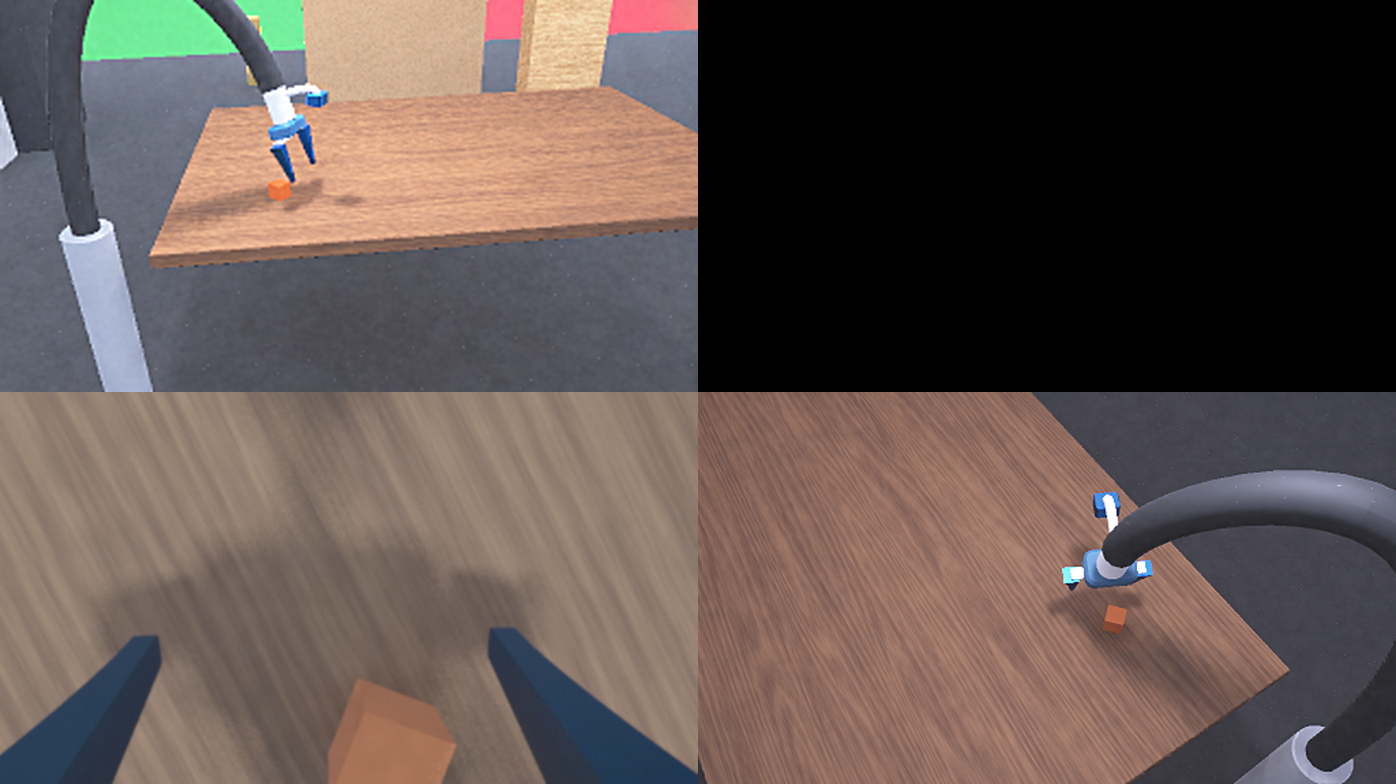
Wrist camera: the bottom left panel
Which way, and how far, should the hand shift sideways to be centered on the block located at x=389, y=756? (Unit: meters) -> right 0.021
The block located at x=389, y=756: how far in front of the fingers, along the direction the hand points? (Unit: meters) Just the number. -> 0.006
